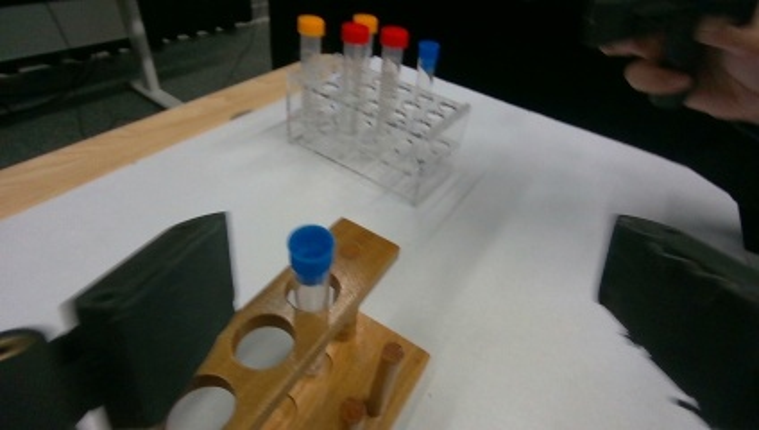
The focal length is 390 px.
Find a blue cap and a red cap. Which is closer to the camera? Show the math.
Blue cap: pixel (312, 239), depth ≈ 13.8 cm
Red cap: pixel (394, 34), depth ≈ 31.1 cm
Comparison: 13.8 < 31.1
Closer to the camera: blue cap
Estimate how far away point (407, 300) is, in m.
0.272
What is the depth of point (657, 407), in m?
0.233
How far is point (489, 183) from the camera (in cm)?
39.0
